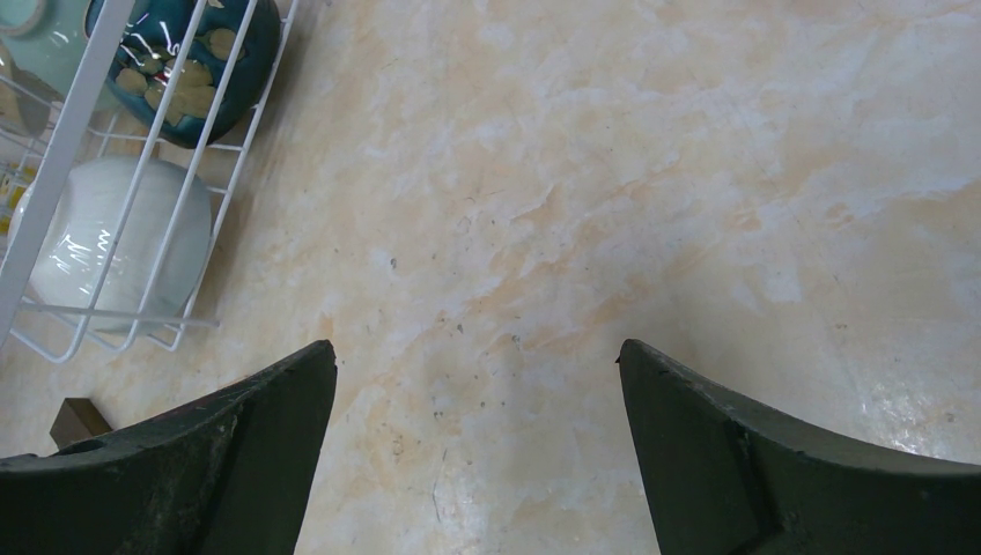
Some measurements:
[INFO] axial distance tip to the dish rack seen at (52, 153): 10.6cm
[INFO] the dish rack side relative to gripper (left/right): left
